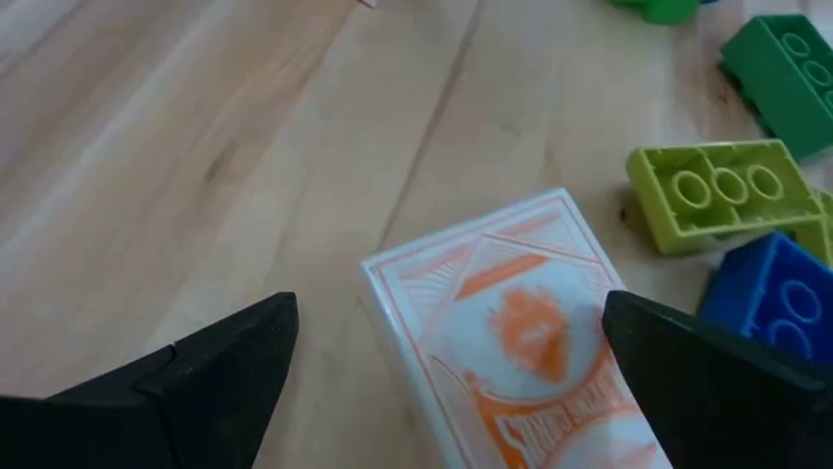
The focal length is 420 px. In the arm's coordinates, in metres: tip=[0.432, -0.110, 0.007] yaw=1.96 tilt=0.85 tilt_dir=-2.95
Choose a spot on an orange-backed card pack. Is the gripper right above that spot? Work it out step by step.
Orange-backed card pack: pixel (522, 340)
Spot straight below the gripper: (458, 312)
Offset right in the image ≈ 0.015 m
Offset up in the image ≈ -0.007 m
Image right, in the arm's axes = (cos(yaw), sin(yaw)) = (cos(1.96), sin(1.96)) = (-0.379, 0.925)
Image up, in the arm's axes = (-sin(yaw), cos(yaw)) = (-0.925, -0.379)
Move = offset right × image right + offset up × image up = 0.015 × (-0.379, 0.925) + (-0.007) × (-0.925, -0.379) = (0.001, 0.017) m
Goal = tip + move = (0.432, -0.110) + (0.001, 0.017) = (0.433, -0.093) m
Length of the move = √(0.001² + 0.017²) = 0.017 m
Lined up (within 0.02 m)? 0.017 < 0.02, so yes
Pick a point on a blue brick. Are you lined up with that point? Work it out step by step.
Blue brick: pixel (775, 293)
Spot straight below the gripper: (458, 312)
Offset right in the image ≈ 0.098 m
Offset up in the image ≈ 0.010 m
Image right, in the arm's axes = (cos(yaw), sin(yaw)) = (cos(1.96), sin(1.96)) = (-0.379, 0.925)
Image up, in the arm's axes = (-sin(yaw), cos(yaw)) = (-0.925, -0.379)
Move = offset right × image right + offset up × image up = 0.098 × (-0.379, 0.925) + 0.010 × (-0.925, -0.379) = (-0.046, 0.087) m
Goal = tip + move = (0.432, -0.110) + (-0.046, 0.087) = (0.386, -0.023) m
Length of the move = √((-0.046)² + 0.087²) = 0.098 m
Lined up (within 0.02 m)? 0.098 ≥ 0.02, so no
